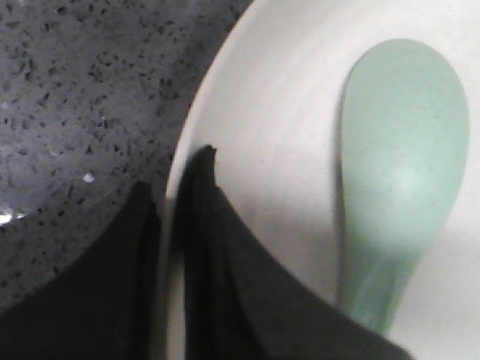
Input: Determine whether the grey-green spoon @ x=405, y=119 is narrower than 0.02 metres.
Output: No.
Input: If you measured the grey-green spoon @ x=405, y=119 with a tape, what would you get along its longest side?
Output: 0.080 metres.
Input: what depth is the grey-green spoon @ x=405, y=119 at
Output: 0.148 metres.
